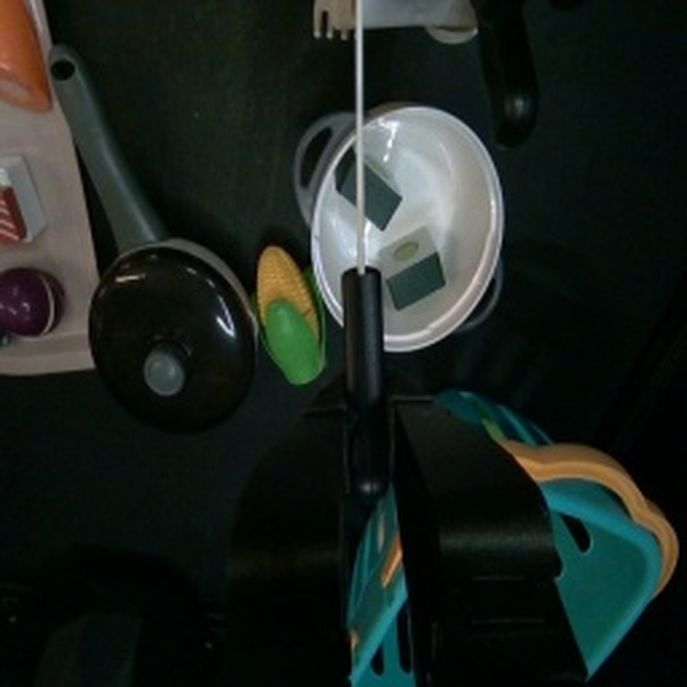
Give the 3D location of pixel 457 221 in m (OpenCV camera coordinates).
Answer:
(0.079, -0.064, 0.293)

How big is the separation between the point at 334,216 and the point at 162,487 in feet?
0.834

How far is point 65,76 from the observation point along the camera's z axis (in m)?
0.218

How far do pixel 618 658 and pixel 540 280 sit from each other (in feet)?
0.873

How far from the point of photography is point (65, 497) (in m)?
0.383

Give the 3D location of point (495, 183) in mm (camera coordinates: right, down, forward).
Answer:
(87, -69, 242)

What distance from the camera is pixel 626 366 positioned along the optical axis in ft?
1.233

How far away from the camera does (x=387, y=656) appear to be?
39.1cm

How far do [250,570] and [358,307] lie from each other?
0.194 ft

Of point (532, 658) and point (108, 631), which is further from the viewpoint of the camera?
point (108, 631)

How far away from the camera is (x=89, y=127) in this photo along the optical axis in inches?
8.86

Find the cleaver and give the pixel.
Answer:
[355,350]

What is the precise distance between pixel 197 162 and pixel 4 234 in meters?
0.118

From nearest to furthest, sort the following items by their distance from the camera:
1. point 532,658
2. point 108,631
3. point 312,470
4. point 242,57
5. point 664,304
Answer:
point 532,658 < point 312,470 < point 242,57 < point 664,304 < point 108,631

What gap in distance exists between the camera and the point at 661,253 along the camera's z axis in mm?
336

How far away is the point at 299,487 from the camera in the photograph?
81 millimetres

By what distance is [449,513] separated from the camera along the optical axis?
0.073 metres

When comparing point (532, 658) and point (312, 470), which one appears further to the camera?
point (312, 470)
